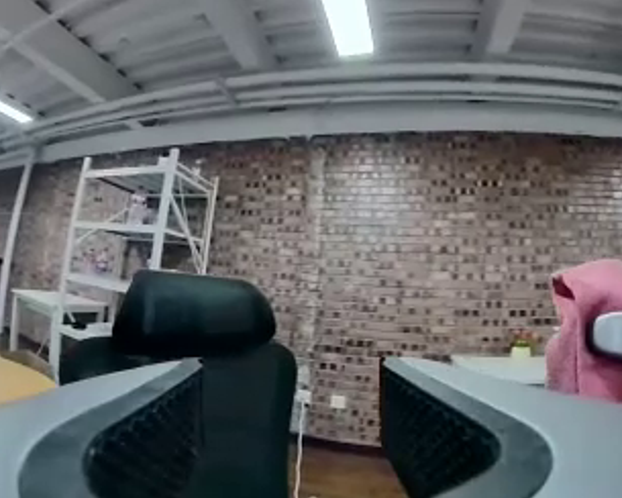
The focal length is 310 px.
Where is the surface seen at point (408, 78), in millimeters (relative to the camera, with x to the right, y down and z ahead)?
(719, -1200, 1958)

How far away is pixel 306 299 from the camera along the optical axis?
7.270 ft

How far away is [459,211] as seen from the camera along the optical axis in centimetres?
208.0

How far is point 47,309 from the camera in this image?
202.2 cm

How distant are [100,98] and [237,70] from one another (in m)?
1.299

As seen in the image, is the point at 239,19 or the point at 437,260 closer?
the point at 239,19

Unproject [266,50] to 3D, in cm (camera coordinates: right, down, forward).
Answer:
(-31.9, -147.8, 198.8)

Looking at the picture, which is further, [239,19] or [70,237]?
[70,237]

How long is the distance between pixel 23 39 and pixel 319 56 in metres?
2.305

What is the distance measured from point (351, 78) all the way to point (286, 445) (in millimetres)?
2177

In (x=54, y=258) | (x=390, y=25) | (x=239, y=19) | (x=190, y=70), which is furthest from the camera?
(x=54, y=258)

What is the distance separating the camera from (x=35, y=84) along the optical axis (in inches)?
91.22

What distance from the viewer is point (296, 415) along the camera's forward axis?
2.099 meters

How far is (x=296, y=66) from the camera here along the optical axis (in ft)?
7.654

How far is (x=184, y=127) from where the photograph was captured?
8.707 feet

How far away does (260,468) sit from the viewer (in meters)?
0.621

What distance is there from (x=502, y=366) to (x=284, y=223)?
1746 millimetres

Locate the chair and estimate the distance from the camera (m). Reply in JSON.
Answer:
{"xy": [211, 396], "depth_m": 0.611}
